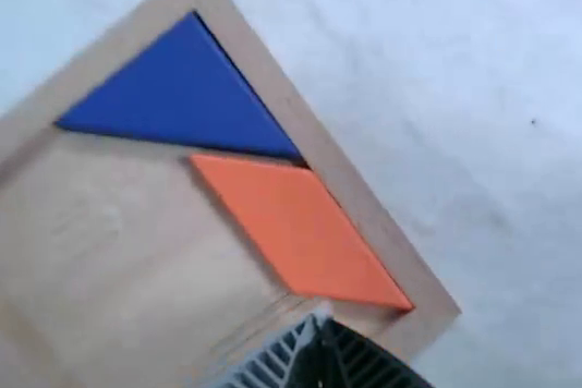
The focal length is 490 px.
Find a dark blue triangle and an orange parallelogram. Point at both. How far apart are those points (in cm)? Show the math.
Dark blue triangle: pixel (180, 92), depth: about 13.9 cm
Orange parallelogram: pixel (301, 231), depth: about 14.3 cm
Gap across the image: about 5.2 cm
Depth gap = 14.3 - 13.9 = 0.4 cm
Distance = sqrt(gap across the image^2 + depth gap^2) = sqrt(5.2^2 + 0.4^2) = 5.2 cm
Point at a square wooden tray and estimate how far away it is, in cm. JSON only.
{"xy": [102, 266], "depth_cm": 14.5}
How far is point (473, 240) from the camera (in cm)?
14.5
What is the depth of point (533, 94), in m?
0.144
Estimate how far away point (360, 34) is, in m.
0.143
